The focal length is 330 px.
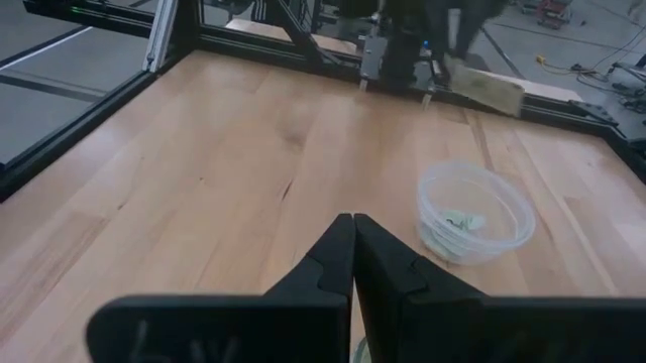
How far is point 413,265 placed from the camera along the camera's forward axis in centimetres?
7.1

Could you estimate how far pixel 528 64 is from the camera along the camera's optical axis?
124.69 inches

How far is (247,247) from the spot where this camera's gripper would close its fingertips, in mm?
193

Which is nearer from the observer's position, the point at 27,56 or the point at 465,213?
the point at 465,213

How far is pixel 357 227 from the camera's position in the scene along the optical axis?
97 millimetres

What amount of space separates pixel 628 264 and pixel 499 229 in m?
0.142

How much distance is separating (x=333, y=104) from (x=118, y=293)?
0.362 metres

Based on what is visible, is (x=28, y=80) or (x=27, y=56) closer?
(x=28, y=80)

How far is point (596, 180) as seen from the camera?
0.449 meters

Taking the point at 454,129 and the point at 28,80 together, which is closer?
the point at 454,129

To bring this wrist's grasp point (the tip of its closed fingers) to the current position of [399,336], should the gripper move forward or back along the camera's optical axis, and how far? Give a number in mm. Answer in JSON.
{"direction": "back", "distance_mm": 43}

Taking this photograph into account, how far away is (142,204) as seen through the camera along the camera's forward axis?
29.9cm

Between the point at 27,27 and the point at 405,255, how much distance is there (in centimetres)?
308.9

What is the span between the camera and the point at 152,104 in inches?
16.53

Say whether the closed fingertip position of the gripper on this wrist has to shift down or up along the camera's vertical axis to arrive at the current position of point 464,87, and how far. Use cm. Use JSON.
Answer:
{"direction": "up", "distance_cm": 8.4}

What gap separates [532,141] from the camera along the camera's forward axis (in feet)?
1.651

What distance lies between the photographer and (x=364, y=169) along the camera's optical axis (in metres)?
0.388

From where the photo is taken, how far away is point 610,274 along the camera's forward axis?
326mm

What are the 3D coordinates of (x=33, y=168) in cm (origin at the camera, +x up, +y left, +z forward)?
(1.0, 27.2, 30.6)

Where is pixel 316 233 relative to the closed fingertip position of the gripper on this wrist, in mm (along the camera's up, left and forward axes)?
(-32, 16, 198)

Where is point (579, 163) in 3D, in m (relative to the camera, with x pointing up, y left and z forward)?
(0.023, -0.378, 0.477)

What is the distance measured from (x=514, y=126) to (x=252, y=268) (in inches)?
18.90

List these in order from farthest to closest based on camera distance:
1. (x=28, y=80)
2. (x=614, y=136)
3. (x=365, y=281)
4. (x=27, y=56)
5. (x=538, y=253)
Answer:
1. (x=27, y=56)
2. (x=28, y=80)
3. (x=614, y=136)
4. (x=538, y=253)
5. (x=365, y=281)

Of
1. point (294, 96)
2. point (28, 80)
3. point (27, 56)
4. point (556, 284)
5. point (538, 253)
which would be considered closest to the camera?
point (556, 284)

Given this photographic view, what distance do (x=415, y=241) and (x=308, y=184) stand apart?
0.409 feet

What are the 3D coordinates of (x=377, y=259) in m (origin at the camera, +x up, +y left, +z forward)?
(-0.019, -0.013, 0.079)

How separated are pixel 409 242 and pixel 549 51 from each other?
4160 mm
